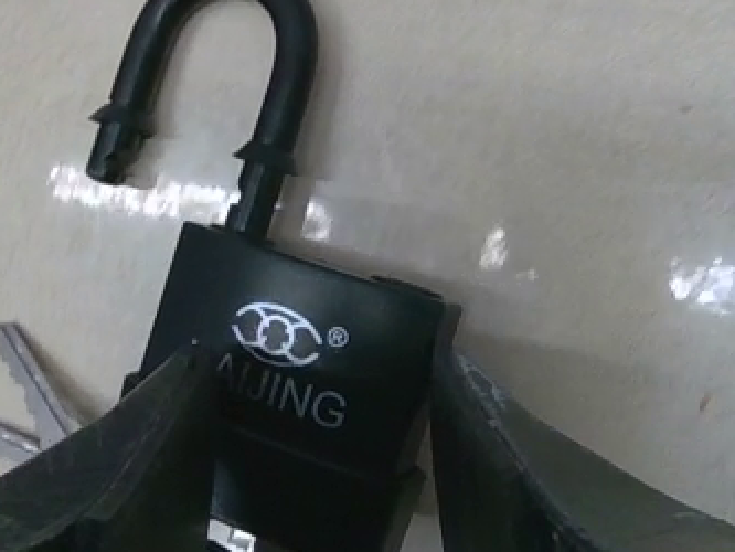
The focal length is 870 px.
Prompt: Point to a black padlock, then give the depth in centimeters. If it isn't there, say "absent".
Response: (x=305, y=367), 15.2 cm

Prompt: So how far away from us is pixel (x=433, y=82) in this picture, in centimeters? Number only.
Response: 16.7

